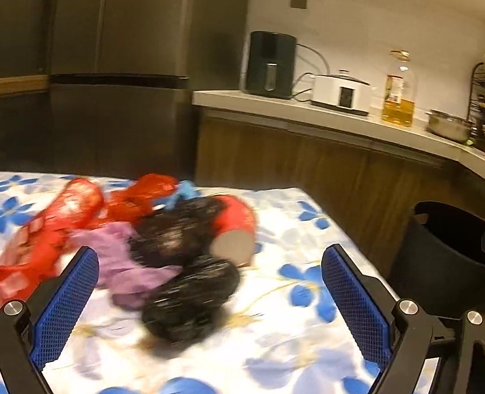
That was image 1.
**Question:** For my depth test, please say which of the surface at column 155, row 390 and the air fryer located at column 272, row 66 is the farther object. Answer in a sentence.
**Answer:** Depth comparison of the surface at column 155, row 390 and the air fryer located at column 272, row 66: the farther is the air fryer located at column 272, row 66.

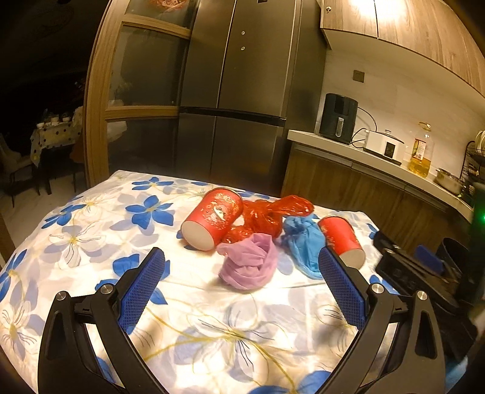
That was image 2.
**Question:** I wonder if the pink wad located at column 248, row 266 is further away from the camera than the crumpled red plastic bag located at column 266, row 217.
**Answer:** no

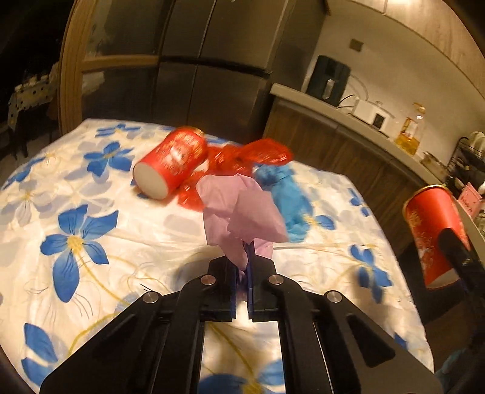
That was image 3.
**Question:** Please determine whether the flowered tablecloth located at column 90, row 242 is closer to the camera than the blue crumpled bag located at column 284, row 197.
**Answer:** yes

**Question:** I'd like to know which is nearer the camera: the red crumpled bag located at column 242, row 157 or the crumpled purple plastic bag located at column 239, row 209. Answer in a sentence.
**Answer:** From the camera's viewpoint, the closer of the red crumpled bag located at column 242, row 157 and the crumpled purple plastic bag located at column 239, row 209 is the crumpled purple plastic bag.

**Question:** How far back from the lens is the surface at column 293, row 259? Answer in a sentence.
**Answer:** Along the camera's viewing axis, the surface at column 293, row 259 is 190 mm out.

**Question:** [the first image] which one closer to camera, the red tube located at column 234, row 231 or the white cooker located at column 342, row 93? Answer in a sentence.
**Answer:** Of the red tube located at column 234, row 231 and the white cooker located at column 342, row 93, the shallower in depth is the red tube.

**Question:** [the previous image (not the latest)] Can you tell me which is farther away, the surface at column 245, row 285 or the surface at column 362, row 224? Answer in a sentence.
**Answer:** When the surface at column 245, row 285 and the surface at column 362, row 224 are compared by camera distance, the farther is the surface at column 362, row 224.

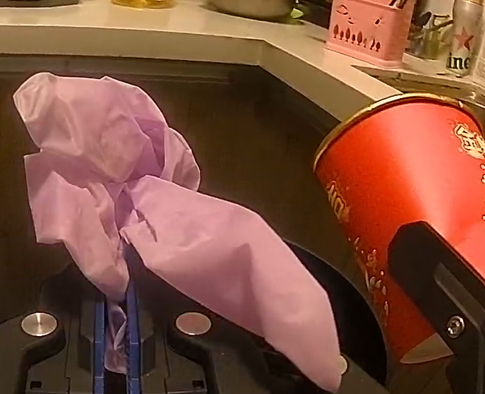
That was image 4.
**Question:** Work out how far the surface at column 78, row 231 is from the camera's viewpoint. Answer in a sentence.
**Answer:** The estimated depth of the surface at column 78, row 231 from the camera is 86 mm.

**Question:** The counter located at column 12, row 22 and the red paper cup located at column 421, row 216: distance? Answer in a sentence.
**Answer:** From the counter located at column 12, row 22 to the red paper cup located at column 421, row 216 it is 686 mm.

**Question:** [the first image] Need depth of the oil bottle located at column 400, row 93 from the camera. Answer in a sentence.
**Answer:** The distance from the camera to the oil bottle located at column 400, row 93 is 1003 mm.

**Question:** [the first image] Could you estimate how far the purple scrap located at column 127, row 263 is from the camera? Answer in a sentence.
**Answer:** In camera coordinates, the purple scrap located at column 127, row 263 has a depth of 227 mm.

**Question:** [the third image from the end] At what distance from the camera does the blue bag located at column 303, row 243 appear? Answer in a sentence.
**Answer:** Looking through the camera, the blue bag located at column 303, row 243 is about 251 mm away.

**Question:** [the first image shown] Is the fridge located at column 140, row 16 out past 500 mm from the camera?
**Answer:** yes

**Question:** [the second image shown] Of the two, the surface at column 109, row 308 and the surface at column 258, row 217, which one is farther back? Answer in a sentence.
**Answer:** Of the surface at column 109, row 308 and the surface at column 258, row 217, the more remote from the camera is the surface at column 258, row 217.

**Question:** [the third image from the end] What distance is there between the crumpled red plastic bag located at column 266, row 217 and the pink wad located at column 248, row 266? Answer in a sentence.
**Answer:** Going straight from the crumpled red plastic bag located at column 266, row 217 to the pink wad located at column 248, row 266 covers 80 mm.

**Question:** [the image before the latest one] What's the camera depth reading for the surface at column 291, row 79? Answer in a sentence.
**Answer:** The surface at column 291, row 79 is at a depth of 885 mm.

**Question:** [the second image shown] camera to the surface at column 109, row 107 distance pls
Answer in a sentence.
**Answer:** The surface at column 109, row 107 sits 740 mm from the camera.

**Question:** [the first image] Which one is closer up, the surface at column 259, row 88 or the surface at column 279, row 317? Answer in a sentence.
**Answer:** Weighing the surface at column 259, row 88 against the surface at column 279, row 317 for camera distance, the nearer is the surface at column 279, row 317.

